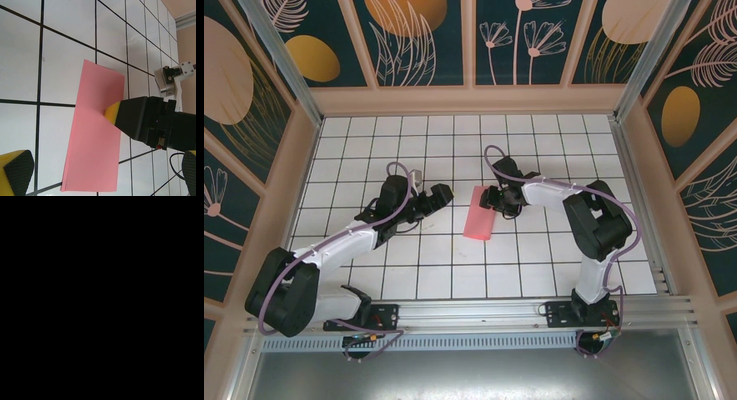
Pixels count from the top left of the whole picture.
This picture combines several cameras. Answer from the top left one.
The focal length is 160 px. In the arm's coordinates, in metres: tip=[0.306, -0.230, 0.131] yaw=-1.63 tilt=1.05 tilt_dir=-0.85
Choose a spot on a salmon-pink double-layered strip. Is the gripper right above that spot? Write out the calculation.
Salmon-pink double-layered strip: at (94, 143)
Going straight down, the gripper lands at: (17, 145)
Offset right in the image: about 0.116 m
Offset up in the image: about -0.004 m
Image right, in the arm's axes = (cos(yaw), sin(yaw)) = (cos(-1.63), sin(-1.63)) = (-0.059, -0.998)
Image up, in the arm's axes = (-sin(yaw), cos(yaw)) = (0.998, -0.059)
Move = offset right * image right + offset up * image up = 0.116 * (-0.059, -0.998) + (-0.004) * (0.998, -0.059) = (-0.011, -0.116) m
Goal = tip + move = (0.306, -0.230) + (-0.011, -0.116) = (0.295, -0.346) m
Distance to move = sqrt((-0.011)^2 + (-0.116)^2) = 0.117 m
Lined up (within 0.02 m)? 0.117 >= 0.02, so no
